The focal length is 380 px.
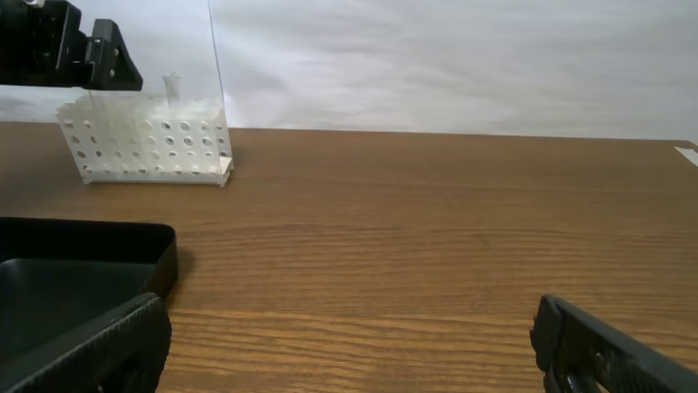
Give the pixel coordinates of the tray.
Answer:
(75, 268)

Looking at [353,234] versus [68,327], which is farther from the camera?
[353,234]

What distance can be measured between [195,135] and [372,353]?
312 mm

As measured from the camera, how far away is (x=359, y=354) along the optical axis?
0.274 metres

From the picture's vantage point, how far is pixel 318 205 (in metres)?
0.439

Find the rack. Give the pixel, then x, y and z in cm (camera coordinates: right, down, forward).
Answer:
(145, 142), at (-23.8, -6.3, 44.1)

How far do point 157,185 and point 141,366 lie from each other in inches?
17.00

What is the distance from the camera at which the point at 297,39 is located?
1.821ft

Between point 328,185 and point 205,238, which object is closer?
point 205,238

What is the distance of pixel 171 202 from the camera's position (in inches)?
17.15

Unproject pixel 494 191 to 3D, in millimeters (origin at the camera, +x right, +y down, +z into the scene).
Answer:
(182, -6, 472)

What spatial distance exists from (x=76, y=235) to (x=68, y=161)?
0.811 ft

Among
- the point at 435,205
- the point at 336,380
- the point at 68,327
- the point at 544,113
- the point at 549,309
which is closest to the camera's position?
the point at 549,309

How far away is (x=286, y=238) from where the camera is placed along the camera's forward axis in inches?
15.21

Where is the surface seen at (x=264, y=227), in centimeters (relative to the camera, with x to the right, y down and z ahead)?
(-9.0, 3.3, 40.1)

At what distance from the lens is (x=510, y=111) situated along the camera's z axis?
0.603 meters

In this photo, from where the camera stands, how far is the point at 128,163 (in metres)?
0.456

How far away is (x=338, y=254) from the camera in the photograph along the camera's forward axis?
1.199 ft

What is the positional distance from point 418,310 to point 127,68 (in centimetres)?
37.5
